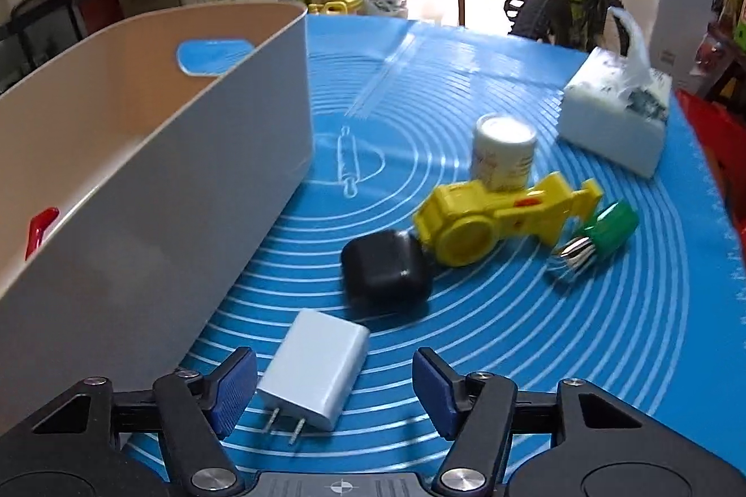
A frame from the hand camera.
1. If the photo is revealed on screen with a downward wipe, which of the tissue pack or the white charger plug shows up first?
The tissue pack.
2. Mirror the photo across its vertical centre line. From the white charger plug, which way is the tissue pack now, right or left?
Left.
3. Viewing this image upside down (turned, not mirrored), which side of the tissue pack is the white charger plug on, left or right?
Right.
